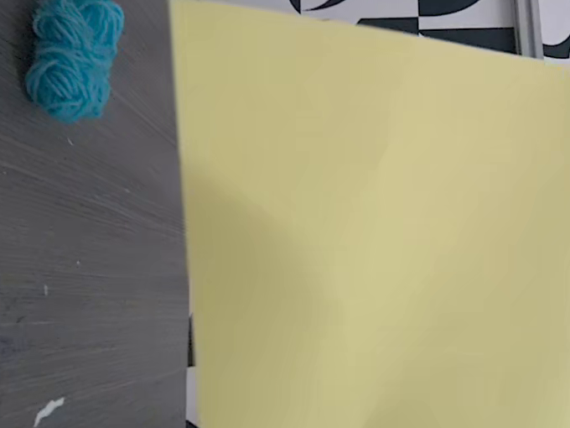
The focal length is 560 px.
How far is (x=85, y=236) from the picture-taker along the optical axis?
0.45 meters

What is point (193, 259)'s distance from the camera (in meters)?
0.11

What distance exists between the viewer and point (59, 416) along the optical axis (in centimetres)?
41.2

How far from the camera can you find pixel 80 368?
1.449 feet

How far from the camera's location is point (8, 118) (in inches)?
14.15

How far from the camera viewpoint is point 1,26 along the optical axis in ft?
1.16
